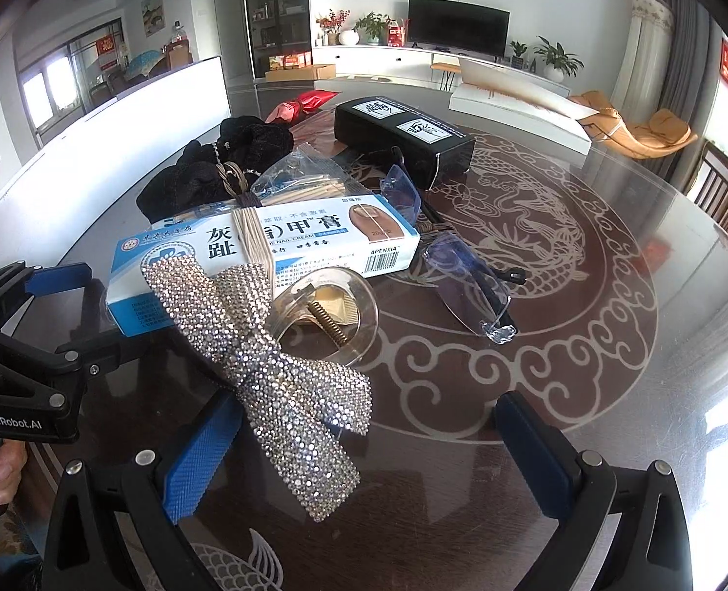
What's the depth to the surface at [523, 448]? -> roughly 8.0 cm
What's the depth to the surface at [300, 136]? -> roughly 24.9 cm
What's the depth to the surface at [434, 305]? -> roughly 14.4 cm
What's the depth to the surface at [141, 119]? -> roughly 22.1 cm
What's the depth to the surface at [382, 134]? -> roughly 19.8 cm
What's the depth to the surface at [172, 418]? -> roughly 10.7 cm
